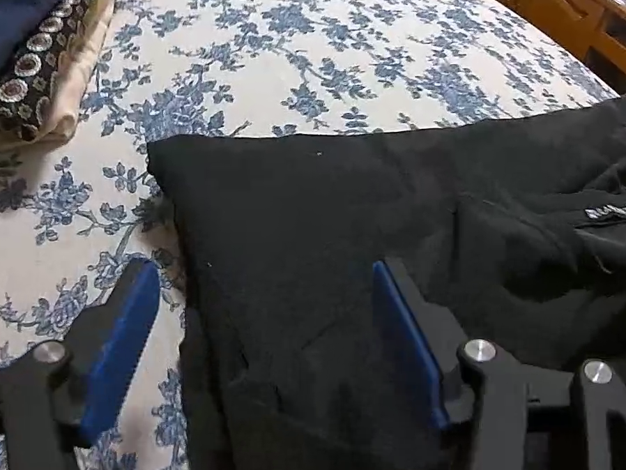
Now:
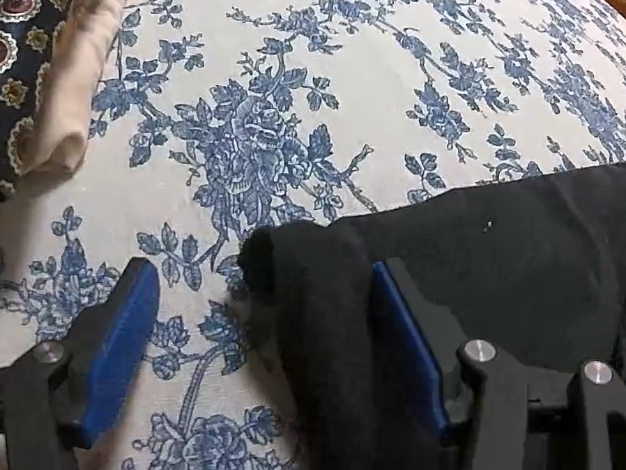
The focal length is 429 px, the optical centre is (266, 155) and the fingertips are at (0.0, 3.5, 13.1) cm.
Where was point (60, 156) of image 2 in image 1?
[60, 129]
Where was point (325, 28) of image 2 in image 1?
[235, 55]
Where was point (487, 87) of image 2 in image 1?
[354, 84]
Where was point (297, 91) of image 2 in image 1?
[207, 94]
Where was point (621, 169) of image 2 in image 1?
[460, 129]
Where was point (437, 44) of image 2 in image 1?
[319, 59]
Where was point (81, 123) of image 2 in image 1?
[73, 111]
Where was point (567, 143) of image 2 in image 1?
[419, 116]
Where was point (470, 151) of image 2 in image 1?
[325, 123]
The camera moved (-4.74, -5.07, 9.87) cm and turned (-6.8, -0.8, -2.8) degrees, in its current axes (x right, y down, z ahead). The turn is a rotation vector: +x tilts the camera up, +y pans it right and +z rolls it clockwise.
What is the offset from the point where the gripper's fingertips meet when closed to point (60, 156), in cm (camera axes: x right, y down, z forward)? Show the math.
Same point in image 1: (60, 129)
Lens distortion: too large to triangulate
Depth by eye: about 13.8 cm
Right of the camera: about -7.2 cm
Down from the camera: about 0.0 cm
Offset = (right, down, depth) - fingertips = (-7.2, 0.0, 13.8) - (0.0, 3.5, 13.1) = (-7.2, -3.5, 0.7) cm
Would closing now pinch that exact spot? no
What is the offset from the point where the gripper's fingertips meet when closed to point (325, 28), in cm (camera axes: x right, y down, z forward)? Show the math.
Same point in image 1: (235, 55)
Lens distortion: small
With the camera's turn undone = (235, 55) rotated by (6.8, 0.8, 2.8) degrees = (246, -2)
Parallax in x = 246 - 325 = -79 px
Pixels from centre = 246 - 266 = -20 px
Depth = (focal length * move right - pixels from centre * move ahead) / parallax = (429 * (-4.74) - (-20) * 9.87) / (-79) = (-2033.46 - (-197.4)) / (-79) = -1836.06 / (-79) = 23.2 cm
Right of the camera: about 3.3 cm
Down from the camera: about -7.2 cm
Offset = (right, down, depth) - fingertips = (3.3, -7.2, 23.2) - (0.0, 3.5, 13.1) = (3.3, -10.7, 10.1) cm
Would closing now pinch that exact spot? no
